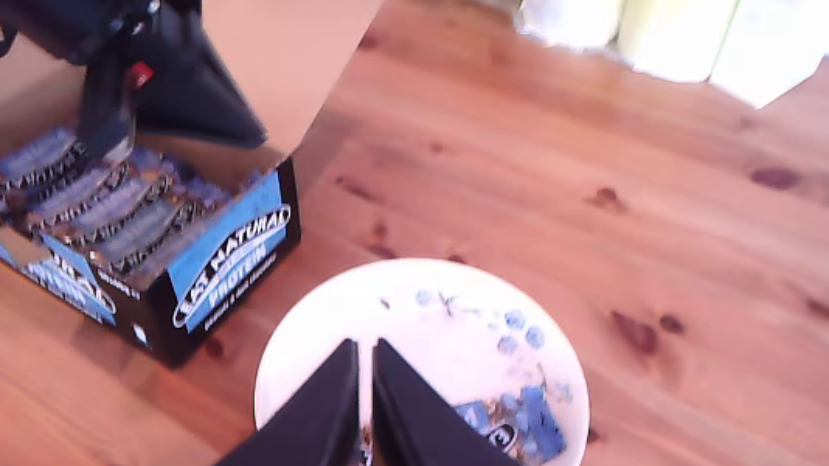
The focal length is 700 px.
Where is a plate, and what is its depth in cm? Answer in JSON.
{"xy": [469, 330], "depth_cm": 46.8}
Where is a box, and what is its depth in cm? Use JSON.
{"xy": [292, 0], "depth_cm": 52.6}
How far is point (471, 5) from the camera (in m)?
0.80
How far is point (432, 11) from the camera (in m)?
0.79
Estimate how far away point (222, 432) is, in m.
0.43
